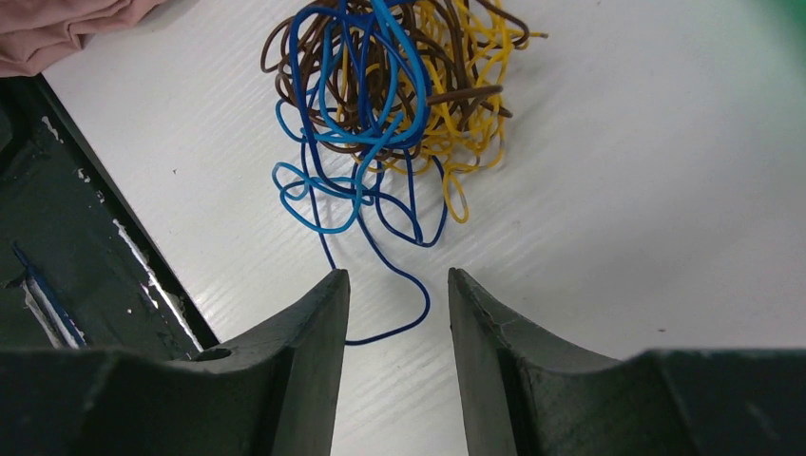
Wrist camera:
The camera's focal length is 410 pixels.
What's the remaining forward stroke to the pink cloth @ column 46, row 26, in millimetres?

about 126 millimetres

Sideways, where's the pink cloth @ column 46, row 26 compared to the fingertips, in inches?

6.9 inches left

